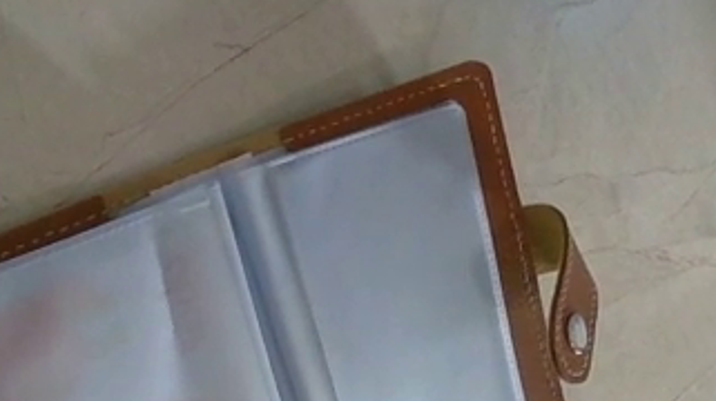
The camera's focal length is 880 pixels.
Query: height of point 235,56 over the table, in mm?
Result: 0
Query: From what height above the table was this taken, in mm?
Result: 175
